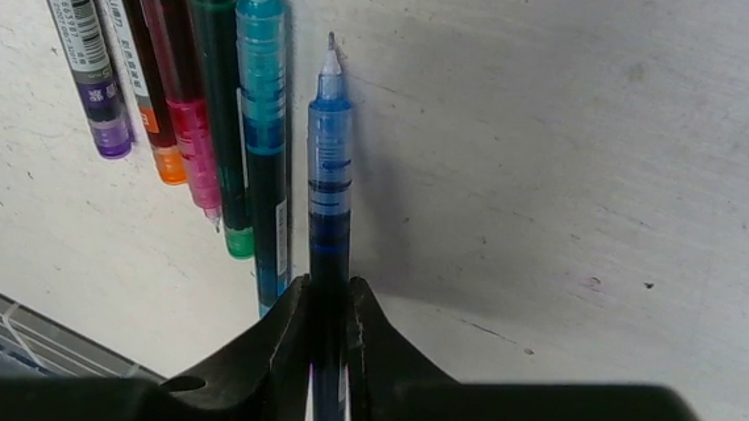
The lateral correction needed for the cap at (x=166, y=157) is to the left.
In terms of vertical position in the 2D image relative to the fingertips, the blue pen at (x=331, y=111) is further up.
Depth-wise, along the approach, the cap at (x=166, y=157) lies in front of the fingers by 2 cm.
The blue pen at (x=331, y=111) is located 6 cm from the end effector's fingertips.
